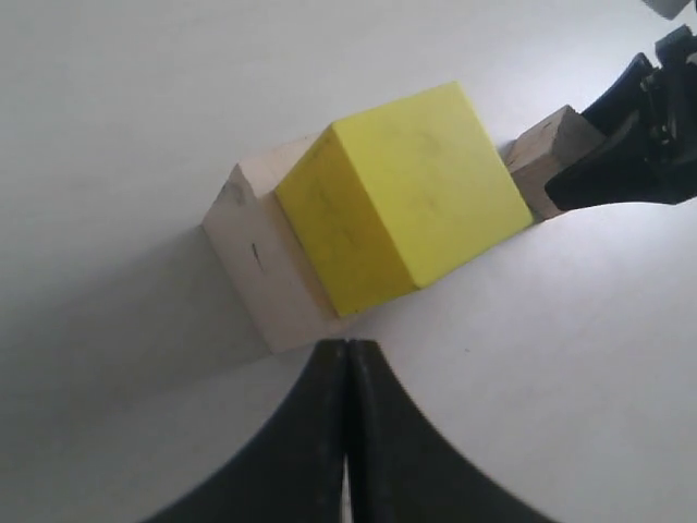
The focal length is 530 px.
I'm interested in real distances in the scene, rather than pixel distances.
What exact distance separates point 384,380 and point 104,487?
194 mm

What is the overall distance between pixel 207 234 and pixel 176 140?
56mm

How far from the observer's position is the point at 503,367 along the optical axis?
343 mm

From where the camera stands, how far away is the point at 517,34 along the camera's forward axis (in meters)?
0.45

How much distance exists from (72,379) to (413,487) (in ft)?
0.72

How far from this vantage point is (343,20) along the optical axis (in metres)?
0.37

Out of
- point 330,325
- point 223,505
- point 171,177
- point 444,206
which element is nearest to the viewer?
point 223,505

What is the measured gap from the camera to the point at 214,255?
0.28m

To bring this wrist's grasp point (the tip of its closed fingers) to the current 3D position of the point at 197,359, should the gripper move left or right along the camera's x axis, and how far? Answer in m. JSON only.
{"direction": "left", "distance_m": 0.075}

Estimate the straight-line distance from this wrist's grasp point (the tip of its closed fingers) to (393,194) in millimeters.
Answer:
70

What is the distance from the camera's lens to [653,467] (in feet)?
1.22

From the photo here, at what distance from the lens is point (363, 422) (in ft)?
0.28

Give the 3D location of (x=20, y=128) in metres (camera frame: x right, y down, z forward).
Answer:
(-0.158, -0.053, 0.263)

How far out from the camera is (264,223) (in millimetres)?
221

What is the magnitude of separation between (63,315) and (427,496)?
229 millimetres

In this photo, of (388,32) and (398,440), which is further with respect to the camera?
(388,32)

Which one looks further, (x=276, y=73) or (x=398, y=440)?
(x=276, y=73)

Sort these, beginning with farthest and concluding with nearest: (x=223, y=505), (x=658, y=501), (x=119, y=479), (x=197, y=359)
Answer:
1. (x=658, y=501)
2. (x=197, y=359)
3. (x=119, y=479)
4. (x=223, y=505)

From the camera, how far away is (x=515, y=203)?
0.633 ft

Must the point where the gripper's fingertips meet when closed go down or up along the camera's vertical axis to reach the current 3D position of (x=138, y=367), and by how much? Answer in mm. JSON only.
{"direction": "down", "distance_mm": 29}

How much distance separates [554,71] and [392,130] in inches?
13.36

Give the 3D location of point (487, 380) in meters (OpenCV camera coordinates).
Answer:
(0.088, 0.089, 0.335)

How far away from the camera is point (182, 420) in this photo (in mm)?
254

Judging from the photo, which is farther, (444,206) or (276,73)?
(276,73)

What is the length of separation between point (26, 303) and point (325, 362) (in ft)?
0.64

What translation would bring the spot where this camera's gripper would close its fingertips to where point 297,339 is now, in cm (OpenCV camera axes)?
(-2.4, 1.5, 12.6)

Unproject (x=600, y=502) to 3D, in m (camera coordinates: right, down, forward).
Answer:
(0.161, 0.168, 0.343)
